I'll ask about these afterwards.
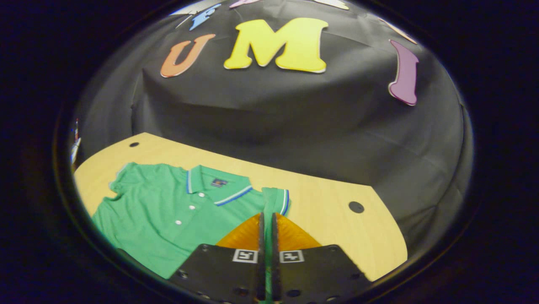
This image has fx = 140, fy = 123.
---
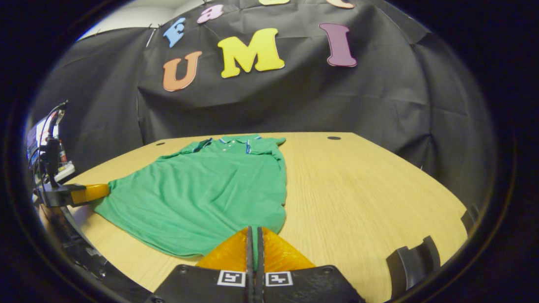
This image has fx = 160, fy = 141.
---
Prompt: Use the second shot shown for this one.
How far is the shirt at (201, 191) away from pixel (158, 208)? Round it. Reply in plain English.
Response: The distance of the shirt at (201, 191) from pixel (158, 208) is about 4 in.

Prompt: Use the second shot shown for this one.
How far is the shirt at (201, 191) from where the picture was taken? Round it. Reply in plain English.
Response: From where the picture was taken, the shirt at (201, 191) is about 10 in away.

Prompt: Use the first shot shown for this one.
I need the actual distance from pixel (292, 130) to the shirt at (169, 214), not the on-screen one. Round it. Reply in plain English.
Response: The real-world distance between pixel (292, 130) and the shirt at (169, 214) is approximately 16 in.

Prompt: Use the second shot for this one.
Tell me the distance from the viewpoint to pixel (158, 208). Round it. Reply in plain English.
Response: In camera coordinates, pixel (158, 208) has a depth of 8 in.

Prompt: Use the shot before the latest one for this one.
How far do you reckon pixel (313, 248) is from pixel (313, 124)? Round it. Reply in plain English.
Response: Taking depth into account, pixel (313, 248) and pixel (313, 124) are 15 in apart.

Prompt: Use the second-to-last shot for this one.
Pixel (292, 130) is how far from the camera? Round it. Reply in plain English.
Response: The picture puts pixel (292, 130) at a depth of 16 in.

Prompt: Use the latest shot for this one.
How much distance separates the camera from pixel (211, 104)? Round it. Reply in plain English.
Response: In camera coordinates, pixel (211, 104) has a depth of 30 in.

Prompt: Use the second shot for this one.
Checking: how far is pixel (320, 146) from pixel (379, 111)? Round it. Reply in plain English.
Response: Between pixel (320, 146) and pixel (379, 111), the distance is 17 in.

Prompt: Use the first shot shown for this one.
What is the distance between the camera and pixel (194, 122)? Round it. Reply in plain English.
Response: From where the picture was taken, pixel (194, 122) is about 18 in away.

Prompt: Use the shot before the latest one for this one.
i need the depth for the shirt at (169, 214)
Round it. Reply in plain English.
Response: The camera's distance to the shirt at (169, 214) comes out to 7 in.

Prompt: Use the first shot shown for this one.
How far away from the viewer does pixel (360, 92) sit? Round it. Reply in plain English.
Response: The camera sees pixel (360, 92) at a depth of 11 in.

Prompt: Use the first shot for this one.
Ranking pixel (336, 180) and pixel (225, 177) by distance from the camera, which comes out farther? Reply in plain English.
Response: Comparing how far pixel (336, 180) and pixel (225, 177) are from the camera, the farther is pixel (336, 180).

